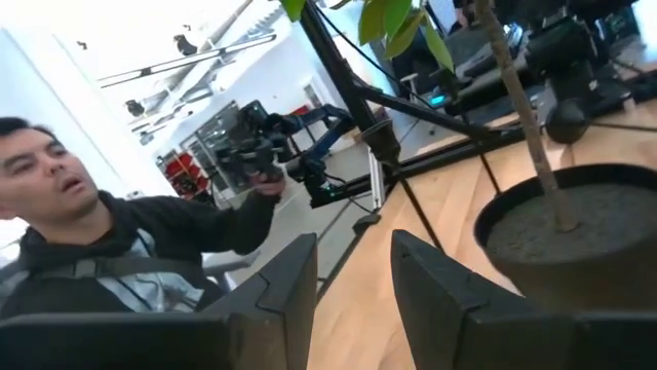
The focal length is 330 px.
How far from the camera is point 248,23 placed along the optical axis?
390.8cm

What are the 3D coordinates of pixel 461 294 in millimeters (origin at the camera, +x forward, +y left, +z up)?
(65, -27, -21)

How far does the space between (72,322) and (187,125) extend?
165.92 inches

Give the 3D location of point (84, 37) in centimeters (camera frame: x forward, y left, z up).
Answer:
(283.3, 207.3, 128.4)

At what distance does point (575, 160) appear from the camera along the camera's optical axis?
18.13 inches

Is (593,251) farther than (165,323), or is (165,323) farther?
(593,251)

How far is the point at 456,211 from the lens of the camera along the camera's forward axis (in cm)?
51.4

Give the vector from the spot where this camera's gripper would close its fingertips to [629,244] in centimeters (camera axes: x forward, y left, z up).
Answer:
(7.3, -15.8, -1.3)

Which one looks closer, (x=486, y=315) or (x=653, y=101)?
(x=486, y=315)

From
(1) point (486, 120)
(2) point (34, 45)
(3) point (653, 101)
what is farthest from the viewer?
(2) point (34, 45)

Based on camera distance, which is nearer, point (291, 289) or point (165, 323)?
point (165, 323)

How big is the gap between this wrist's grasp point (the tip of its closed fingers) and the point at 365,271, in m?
0.41

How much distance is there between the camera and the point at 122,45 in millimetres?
3137

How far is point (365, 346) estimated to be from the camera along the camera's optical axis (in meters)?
0.36

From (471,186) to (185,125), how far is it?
3.87 m

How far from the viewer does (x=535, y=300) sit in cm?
23.2

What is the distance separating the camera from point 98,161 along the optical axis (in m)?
2.44

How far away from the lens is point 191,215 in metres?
0.70

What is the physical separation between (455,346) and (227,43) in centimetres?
436.4

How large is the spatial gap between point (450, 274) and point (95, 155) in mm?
2925

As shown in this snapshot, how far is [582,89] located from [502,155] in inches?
6.03

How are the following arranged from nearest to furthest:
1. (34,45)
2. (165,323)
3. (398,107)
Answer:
1. (165,323)
2. (398,107)
3. (34,45)

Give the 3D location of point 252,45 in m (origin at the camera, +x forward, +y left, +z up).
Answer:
(4.015, 0.892, 1.707)

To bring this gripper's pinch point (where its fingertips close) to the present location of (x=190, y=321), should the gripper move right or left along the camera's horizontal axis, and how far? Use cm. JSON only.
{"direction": "left", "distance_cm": 2.5}

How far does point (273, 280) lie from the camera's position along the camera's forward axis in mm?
69

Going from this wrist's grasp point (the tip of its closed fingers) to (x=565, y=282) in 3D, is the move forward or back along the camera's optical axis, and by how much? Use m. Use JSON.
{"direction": "forward", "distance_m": 0.088}
